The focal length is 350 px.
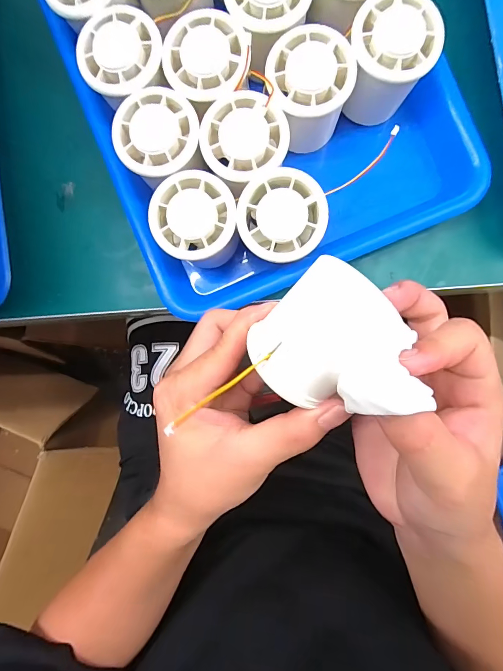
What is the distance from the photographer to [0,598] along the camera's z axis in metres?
0.594

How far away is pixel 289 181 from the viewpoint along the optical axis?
223 millimetres

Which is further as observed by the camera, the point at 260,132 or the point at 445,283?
the point at 445,283

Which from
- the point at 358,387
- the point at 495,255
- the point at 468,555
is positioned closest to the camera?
the point at 358,387

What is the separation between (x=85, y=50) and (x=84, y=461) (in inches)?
25.30

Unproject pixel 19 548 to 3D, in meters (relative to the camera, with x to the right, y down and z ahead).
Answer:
(-0.397, 0.364, 0.605)

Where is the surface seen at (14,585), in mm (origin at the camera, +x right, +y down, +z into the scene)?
(-405, 427, 603)

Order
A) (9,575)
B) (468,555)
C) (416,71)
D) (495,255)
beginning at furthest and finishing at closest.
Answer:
(9,575) → (495,255) → (416,71) → (468,555)

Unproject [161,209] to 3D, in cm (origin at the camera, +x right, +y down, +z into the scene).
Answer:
(-5.9, -8.2, 23.2)

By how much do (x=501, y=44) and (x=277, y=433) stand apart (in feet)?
0.996

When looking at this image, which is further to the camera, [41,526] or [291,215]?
[41,526]

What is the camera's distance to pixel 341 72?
0.227 metres

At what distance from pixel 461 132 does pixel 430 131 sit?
0.072ft

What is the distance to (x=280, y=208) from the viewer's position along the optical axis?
22.5 cm

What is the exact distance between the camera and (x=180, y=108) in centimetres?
23.1

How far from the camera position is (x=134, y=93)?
0.233m

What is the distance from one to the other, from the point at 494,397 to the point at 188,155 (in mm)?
227

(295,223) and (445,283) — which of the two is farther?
(445,283)

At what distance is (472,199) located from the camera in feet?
0.814

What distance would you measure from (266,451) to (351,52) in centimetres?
24.9

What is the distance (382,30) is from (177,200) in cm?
16.7

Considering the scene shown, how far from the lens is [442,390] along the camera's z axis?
18.6cm

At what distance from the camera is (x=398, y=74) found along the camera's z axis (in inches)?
8.80
